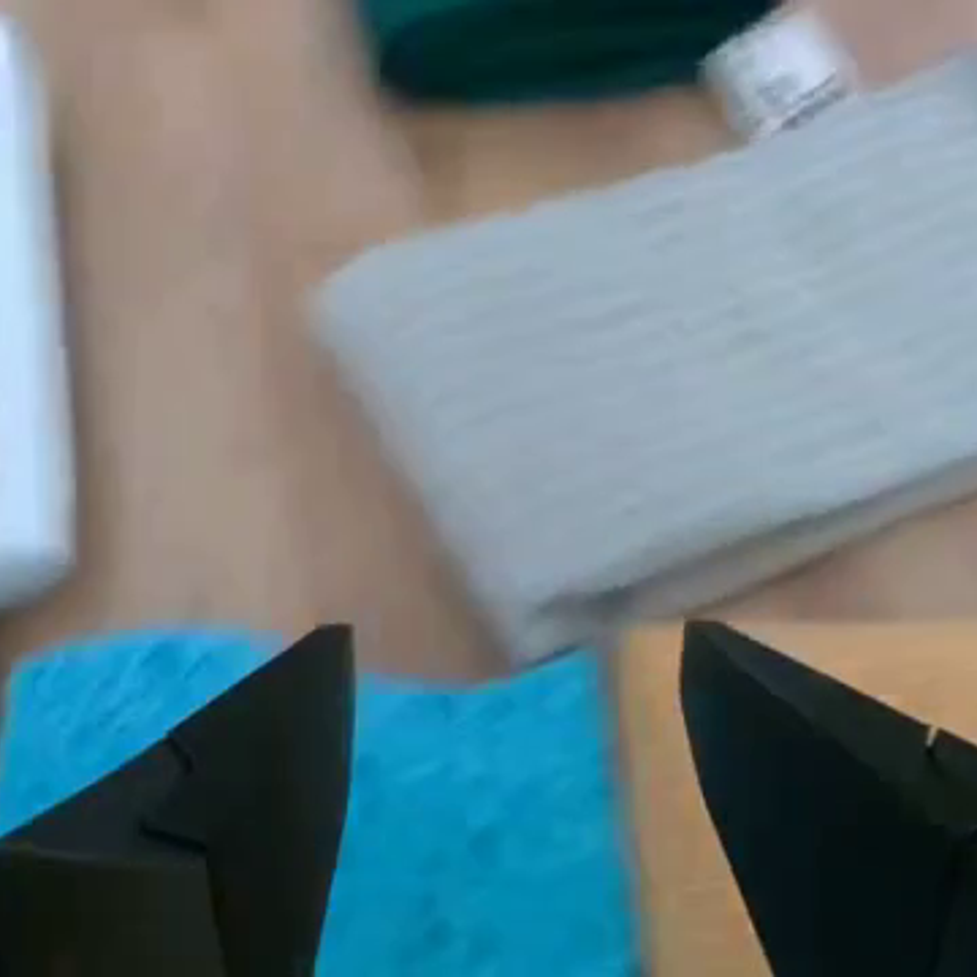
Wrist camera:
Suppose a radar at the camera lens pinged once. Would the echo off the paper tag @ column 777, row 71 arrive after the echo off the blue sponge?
yes
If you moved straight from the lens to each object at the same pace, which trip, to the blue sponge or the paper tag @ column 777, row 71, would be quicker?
the blue sponge
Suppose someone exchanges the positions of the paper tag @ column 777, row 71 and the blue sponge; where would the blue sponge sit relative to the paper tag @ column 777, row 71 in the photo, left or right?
right
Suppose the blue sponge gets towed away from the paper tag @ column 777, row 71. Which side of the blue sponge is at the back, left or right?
right
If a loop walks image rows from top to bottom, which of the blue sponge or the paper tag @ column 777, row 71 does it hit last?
the blue sponge
